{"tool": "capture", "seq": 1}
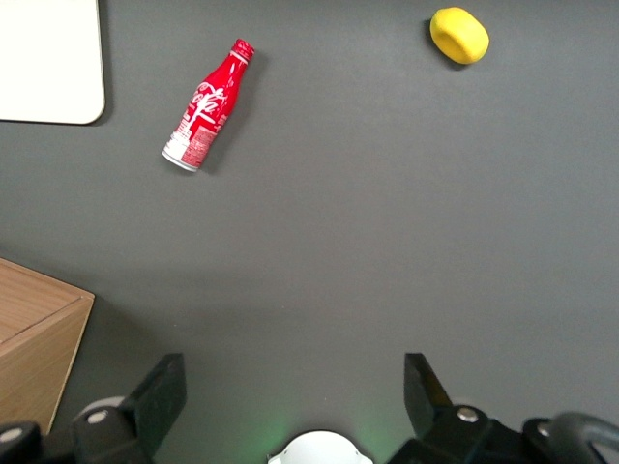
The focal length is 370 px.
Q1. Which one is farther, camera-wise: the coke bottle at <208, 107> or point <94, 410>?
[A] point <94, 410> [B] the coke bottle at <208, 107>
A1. [B] the coke bottle at <208, 107>

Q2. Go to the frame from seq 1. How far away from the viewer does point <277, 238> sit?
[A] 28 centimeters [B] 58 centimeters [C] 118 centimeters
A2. [B] 58 centimeters

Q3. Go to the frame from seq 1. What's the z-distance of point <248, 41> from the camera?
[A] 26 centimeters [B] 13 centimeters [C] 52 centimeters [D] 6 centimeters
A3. [C] 52 centimeters

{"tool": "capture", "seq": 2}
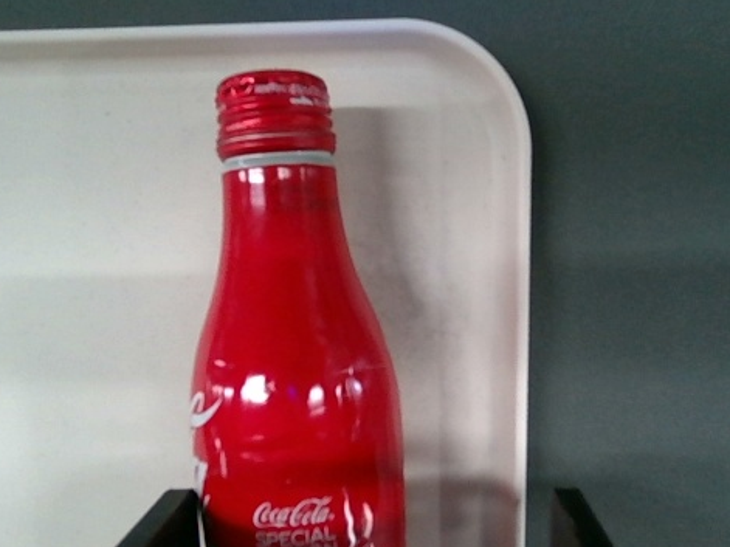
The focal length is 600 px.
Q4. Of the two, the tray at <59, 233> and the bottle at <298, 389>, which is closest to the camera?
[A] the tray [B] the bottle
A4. [B] the bottle

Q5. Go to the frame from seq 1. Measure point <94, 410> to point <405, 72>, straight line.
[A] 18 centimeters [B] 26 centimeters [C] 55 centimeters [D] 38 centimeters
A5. [C] 55 centimeters

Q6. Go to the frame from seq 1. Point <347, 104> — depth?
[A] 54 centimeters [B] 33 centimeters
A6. [A] 54 centimeters

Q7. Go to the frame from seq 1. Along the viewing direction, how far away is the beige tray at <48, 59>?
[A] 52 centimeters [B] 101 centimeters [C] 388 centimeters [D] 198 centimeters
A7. [A] 52 centimeters

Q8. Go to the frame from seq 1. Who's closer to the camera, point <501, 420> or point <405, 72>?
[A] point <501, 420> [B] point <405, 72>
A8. [B] point <405, 72>

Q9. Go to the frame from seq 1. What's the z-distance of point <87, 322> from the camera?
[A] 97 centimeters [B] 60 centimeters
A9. [B] 60 centimeters

